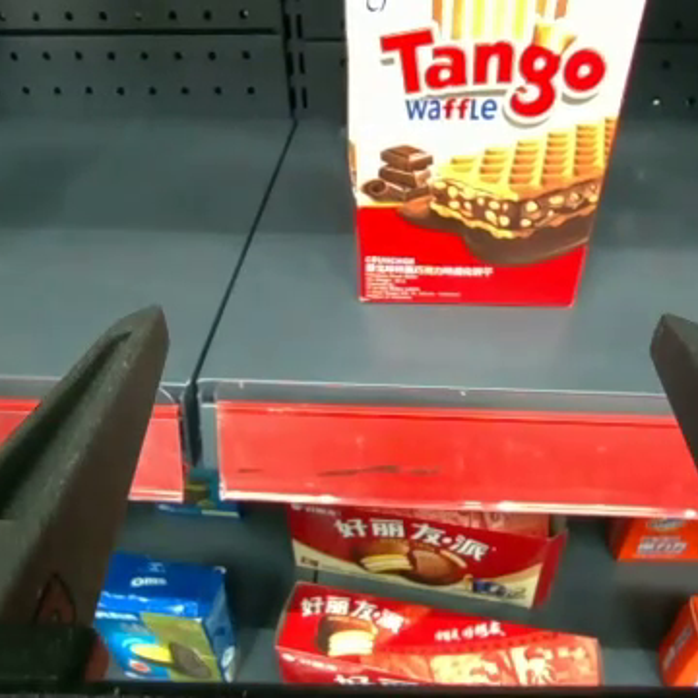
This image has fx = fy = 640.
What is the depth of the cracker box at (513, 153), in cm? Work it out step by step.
Actual span ≈ 10.2 cm
Edge pixels: (349, 153), (611, 153)
Apparent span = 611 − 349 = 262 px
Depth = focal length × actual span ÷ apparent span = 640 × 10.2 ÷ 262 = 24.9 cm
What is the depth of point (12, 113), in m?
0.503
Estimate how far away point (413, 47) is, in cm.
22.3
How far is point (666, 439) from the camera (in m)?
0.241
